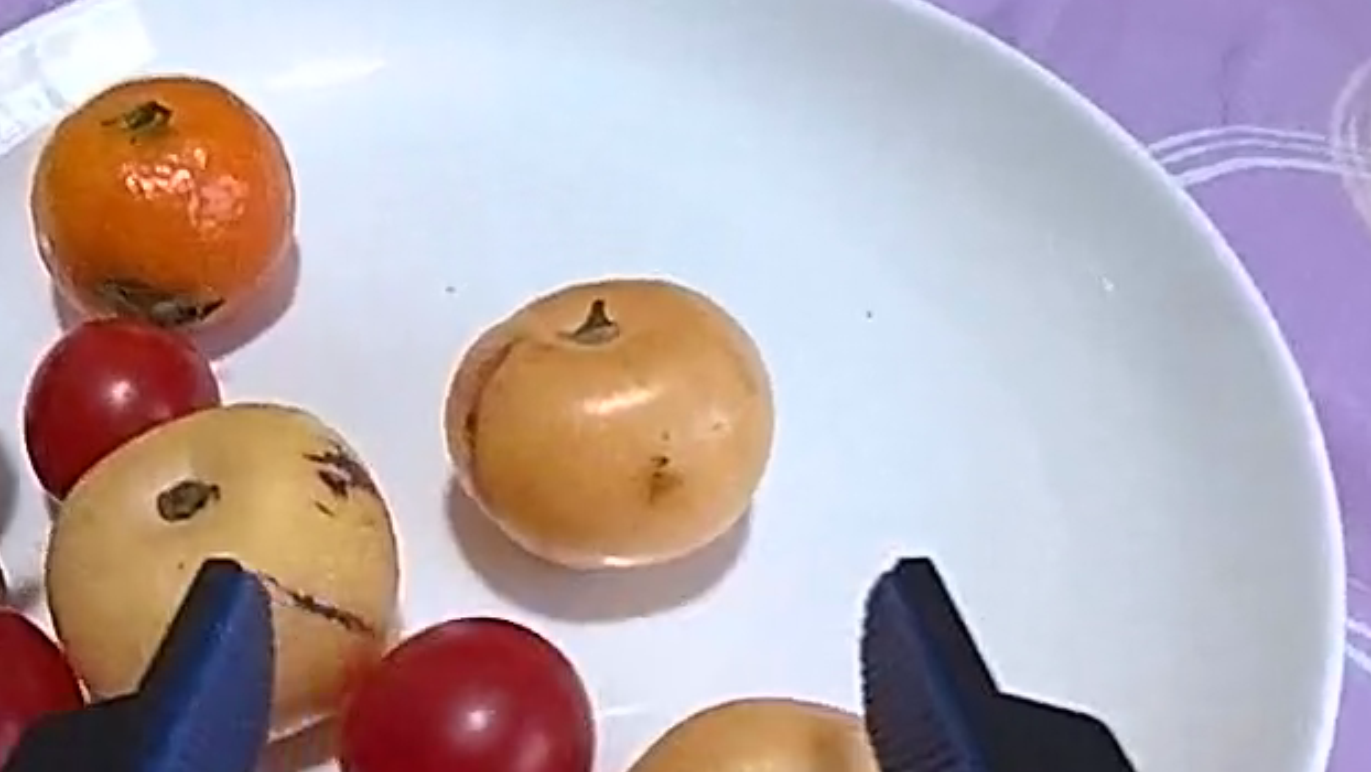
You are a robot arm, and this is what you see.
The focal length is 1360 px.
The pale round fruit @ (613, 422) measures 4 centimeters across.
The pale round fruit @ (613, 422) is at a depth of 17 centimeters.
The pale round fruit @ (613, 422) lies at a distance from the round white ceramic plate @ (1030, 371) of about 8 centimeters.
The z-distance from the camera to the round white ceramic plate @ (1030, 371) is 22 centimeters.
